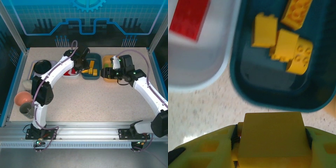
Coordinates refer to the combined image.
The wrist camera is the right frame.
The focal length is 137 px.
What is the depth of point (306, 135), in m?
0.081
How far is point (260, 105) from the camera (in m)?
0.177
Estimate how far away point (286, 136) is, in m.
0.079
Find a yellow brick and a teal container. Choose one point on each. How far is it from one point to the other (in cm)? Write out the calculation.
Yellow brick: at (272, 130), depth ≈ 8.3 cm
Teal container: at (262, 98), depth ≈ 20.0 cm
Offset in the image plane ≈ 1.3 cm
Depth offset = 20.0 - 8.3 = 11.7 cm
Distance = √(offset in the image plane² + depth offset²) = √(1.3² + 11.7²) = 11.8 cm
